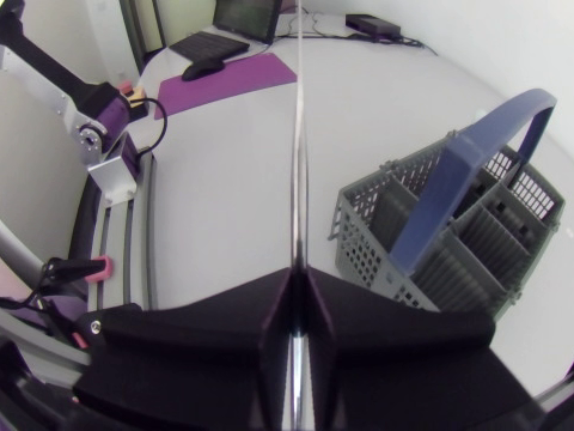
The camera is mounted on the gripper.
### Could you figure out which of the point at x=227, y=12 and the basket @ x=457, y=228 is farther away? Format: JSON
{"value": "point at x=227, y=12"}

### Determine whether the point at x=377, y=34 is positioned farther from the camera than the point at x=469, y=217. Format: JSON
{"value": true}

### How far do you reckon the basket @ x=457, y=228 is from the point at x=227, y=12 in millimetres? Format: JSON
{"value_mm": 1223}

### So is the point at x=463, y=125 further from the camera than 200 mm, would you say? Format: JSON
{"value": true}

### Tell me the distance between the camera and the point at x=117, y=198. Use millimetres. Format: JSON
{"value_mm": 327}

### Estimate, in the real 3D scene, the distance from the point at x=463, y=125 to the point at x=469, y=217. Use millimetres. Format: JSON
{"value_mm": 376}

